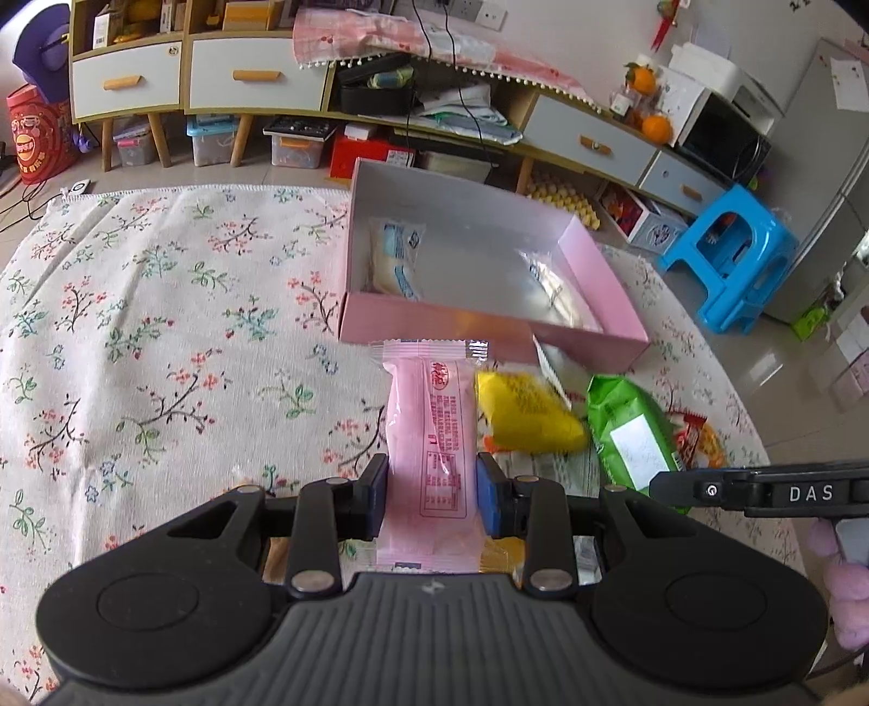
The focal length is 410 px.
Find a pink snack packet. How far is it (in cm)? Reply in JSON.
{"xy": [433, 528], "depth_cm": 13.1}
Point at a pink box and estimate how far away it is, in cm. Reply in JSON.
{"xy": [481, 292], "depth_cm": 33.8}
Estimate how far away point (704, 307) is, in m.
1.138
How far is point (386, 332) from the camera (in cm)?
26.1
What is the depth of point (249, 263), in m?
0.284
